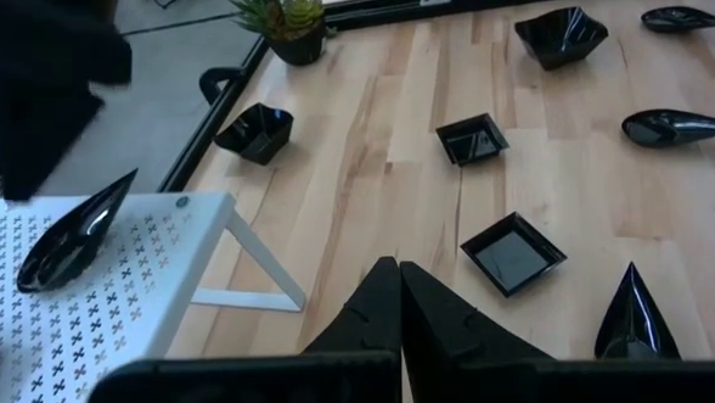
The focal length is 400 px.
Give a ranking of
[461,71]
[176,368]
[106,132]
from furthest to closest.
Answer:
[106,132] > [461,71] > [176,368]

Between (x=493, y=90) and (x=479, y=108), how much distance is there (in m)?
0.036

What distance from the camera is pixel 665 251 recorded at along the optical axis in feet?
1.009

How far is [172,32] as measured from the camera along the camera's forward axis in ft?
10.607

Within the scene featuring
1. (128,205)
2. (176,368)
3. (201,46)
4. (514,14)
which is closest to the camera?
(176,368)

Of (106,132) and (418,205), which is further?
(106,132)

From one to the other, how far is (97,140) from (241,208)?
8.265 feet

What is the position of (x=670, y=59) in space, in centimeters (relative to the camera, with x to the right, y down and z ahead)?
(35.8, -16.3, 43.9)

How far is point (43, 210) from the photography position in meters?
0.302

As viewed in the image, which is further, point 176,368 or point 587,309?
point 587,309

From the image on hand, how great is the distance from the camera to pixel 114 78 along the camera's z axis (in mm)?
169

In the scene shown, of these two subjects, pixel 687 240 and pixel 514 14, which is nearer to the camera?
pixel 687 240

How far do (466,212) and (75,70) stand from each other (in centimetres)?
31.9

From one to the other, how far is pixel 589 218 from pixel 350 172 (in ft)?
0.820

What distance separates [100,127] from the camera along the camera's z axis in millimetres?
2566

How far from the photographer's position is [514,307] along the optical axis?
0.312 m

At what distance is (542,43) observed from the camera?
48.5cm

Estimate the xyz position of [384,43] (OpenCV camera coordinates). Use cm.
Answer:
(4.4, -25.0, 62.4)

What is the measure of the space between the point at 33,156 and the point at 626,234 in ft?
1.381

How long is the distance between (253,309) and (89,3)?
0.886 feet

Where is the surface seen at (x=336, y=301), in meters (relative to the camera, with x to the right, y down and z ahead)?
(-0.019, 0.092, 0.360)

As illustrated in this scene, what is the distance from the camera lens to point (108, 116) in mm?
2632

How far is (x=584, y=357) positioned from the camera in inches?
11.14
